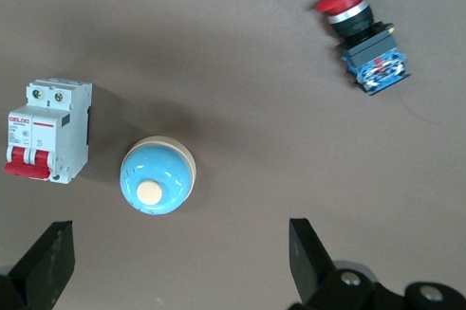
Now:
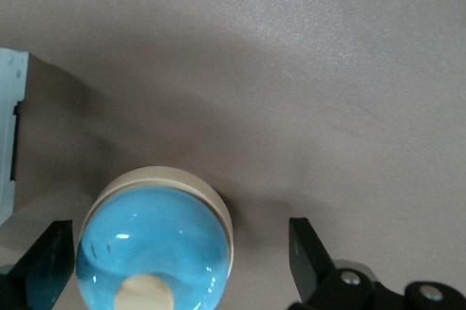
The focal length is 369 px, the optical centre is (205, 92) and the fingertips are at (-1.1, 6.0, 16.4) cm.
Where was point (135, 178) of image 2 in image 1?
[147, 141]
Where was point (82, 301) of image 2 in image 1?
[121, 193]
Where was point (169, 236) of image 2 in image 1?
[162, 167]
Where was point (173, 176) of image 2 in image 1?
[165, 141]
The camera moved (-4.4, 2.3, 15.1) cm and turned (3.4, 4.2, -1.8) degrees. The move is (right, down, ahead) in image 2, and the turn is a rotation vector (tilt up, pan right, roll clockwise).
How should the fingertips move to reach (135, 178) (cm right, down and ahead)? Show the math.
Same point in image 1: (147, 141)
Lens distortion: small, but the parallax is too slight for a reliable depth
Depth by eye ≈ 14.8 cm
Right of the camera = (x − centre x) × depth ÷ focal length = (135 − 205) × 14.8 ÷ 369 = -2.8 cm
Down from the camera = (y − centre y) × depth ÷ focal length = (178 − 92) × 14.8 ÷ 369 = 3.4 cm
Offset = (right, down, depth) − fingertips = (-2.8, 3.4, 14.8) − (-1.1, 6.0, 16.4) = (-1.7, -2.6, -1.6) cm
If I closed now, would that point be between the fingertips? no
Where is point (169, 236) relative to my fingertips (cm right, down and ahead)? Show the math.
Same point in image 1: (162, 167)
Lens distortion: small
Without the rotation = (162, 167) rotated by (-3.4, -4.2, 1.8) degrees = (131, 189)
Disparity in y = 189 − 236 = -47 px
Pixels from centre = 189 − 92 = 97 px
Depth = (focal length × move down − pixels from centre × move ahead) ÷ disparity = (369 × 2.3 − 97 × 15.1) ÷ (-47) = (848.7 − 1464.7) ÷ (-47) = -616 ÷ (-47) = 13.1 cm
Right of the camera = (x − centre x) × depth ÷ focal length = (169 − 205) × 13.1 ÷ 369 = -1.3 cm
Down from the camera = (y − centre y) × depth ÷ focal length = (236 − 92) × 13.1 ÷ 369 = 5.1 cm
Offset = (right, down, depth) − fingertips = (-1.3, 5.1, 13.1) − (-1.1, 6.0, 16.4) = (-0.2, -0.9, -3.3) cm
If I closed now, would that point be between the fingertips? maybe
